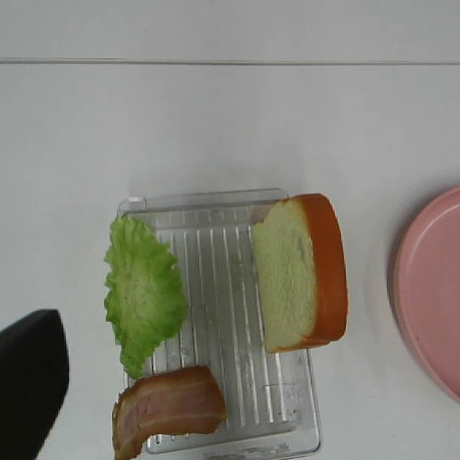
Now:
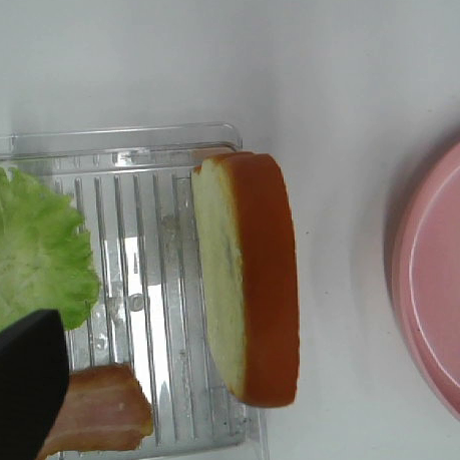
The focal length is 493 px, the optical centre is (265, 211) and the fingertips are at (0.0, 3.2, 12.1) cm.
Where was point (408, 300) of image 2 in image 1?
[409, 315]
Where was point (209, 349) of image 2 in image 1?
[267, 351]
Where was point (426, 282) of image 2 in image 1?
[419, 302]
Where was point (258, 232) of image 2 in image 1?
[320, 226]
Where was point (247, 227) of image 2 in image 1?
[313, 226]
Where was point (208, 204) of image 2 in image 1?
[277, 230]
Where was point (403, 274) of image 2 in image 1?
[403, 296]
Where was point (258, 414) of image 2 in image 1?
[306, 402]
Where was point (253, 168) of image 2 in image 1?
[312, 198]
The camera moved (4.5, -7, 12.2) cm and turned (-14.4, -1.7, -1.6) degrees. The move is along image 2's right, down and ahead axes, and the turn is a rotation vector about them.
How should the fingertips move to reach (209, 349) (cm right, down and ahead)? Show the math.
Match in image 1: (267, 351)
Lens distortion: small
Without the rotation = (267, 351) rotated by (14.4, 1.7, 1.6) degrees = (279, 224)
Parallax in y = 224 - 349 = -125 px
Pixels from centre = 224 - 211 = 13 px
Depth = (focal length * move down - pixels from centre * move ahead) / parallax = (493 * (-7) - 13 * 12.2) / (-125) = (-3451 - 158.6) / (-125) = -3609.6 / (-125) = 28.9 cm
Right of the camera = (x - centre x) * depth / focal length = (209 - 265) * 28.9 / 493 = -3.3 cm
Down from the camera = (y - centre y) * depth / focal length = (349 - 211) * 28.9 / 493 = 8.1 cm
Offset = (right, down, depth) - fingertips = (-3.3, 8.1, 28.9) - (0.0, 3.2, 12.1) = (-3.3, 4.9, 16.8) cm
Between the fingers? no
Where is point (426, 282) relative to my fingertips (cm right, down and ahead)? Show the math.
Match in image 1: (419, 302)
Lens distortion: small
Without the rotation = (419, 302) rotated by (14.4, 1.7, 1.6) degrees = (432, 182)
Parallax in y = 182 - 282 = -100 px
Pixels from centre = 182 - 211 = -29 px
Depth = (focal length * move down - pixels from centre * move ahead) / parallax = (493 * (-7) - (-29) * 12.2) / (-100) = (-3451 - (-353.8)) / (-100) = -3097.2 / (-100) = 31.0 cm
Right of the camera = (x - centre x) * depth / focal length = (426 - 265) * 31.0 / 493 = 10.1 cm
Down from the camera = (y - centre y) * depth / focal length = (282 - 211) * 31.0 / 493 = 4.5 cm
Offset = (right, down, depth) - fingertips = (10.1, 4.5, 31.0) - (0.0, 3.2, 12.1) = (10.1, 1.3, 18.9) cm
Between the fingers? no
